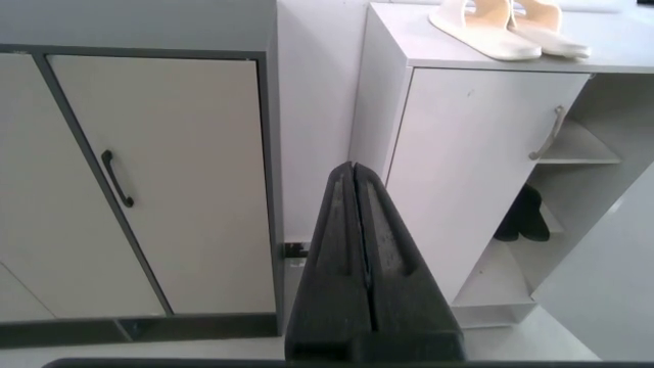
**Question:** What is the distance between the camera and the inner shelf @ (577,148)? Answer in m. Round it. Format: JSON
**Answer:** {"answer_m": 0.67}

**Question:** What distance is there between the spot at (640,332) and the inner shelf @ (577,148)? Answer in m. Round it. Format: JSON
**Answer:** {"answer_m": 0.40}

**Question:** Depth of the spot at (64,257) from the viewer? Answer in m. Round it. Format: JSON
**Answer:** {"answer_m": 0.65}

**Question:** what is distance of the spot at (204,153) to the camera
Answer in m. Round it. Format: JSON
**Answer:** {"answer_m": 0.52}

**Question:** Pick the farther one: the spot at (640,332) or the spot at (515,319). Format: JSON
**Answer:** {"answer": "spot at (515,319)"}

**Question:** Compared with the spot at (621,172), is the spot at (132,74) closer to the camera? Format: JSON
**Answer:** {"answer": true}

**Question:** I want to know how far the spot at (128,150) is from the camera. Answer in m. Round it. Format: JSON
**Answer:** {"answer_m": 0.51}

